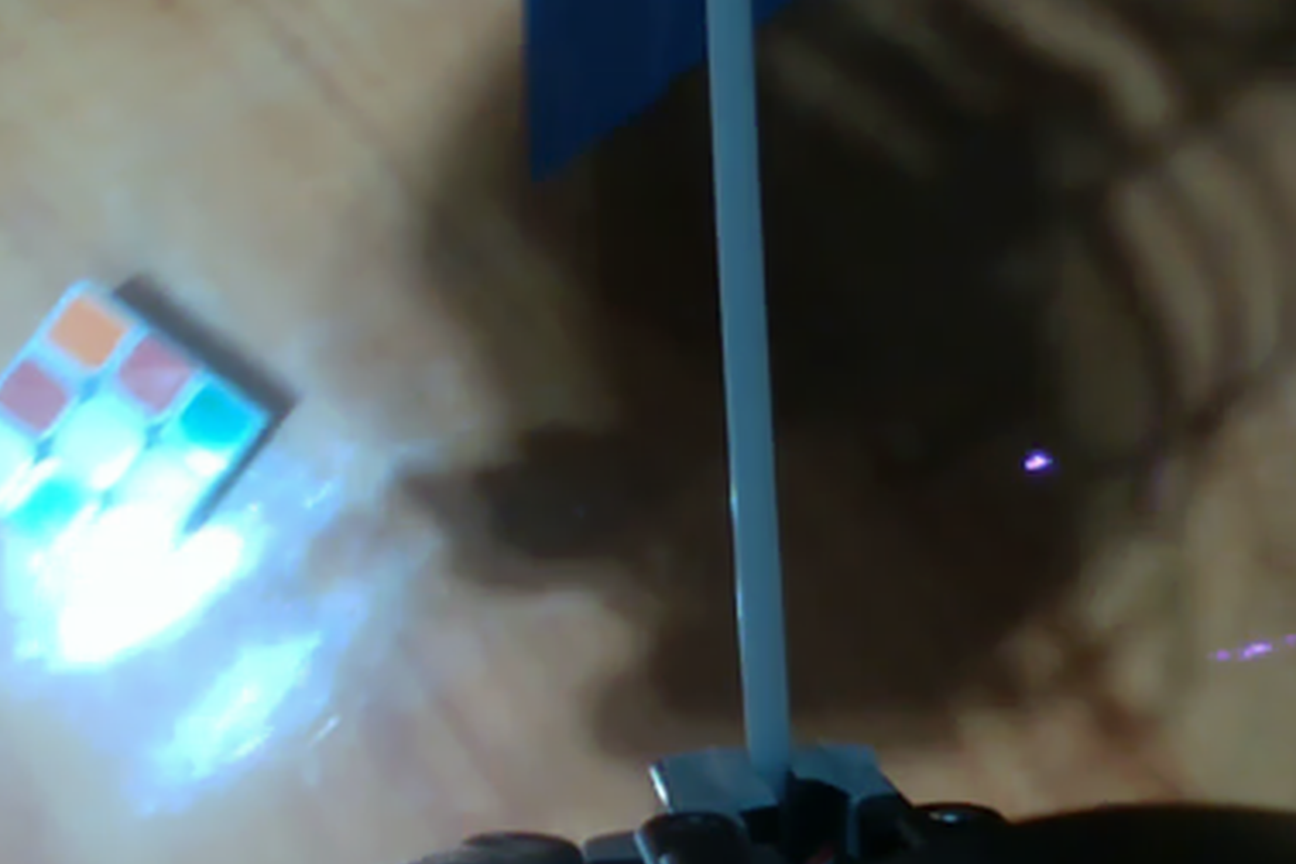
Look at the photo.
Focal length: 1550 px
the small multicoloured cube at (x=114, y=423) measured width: 2.1 in
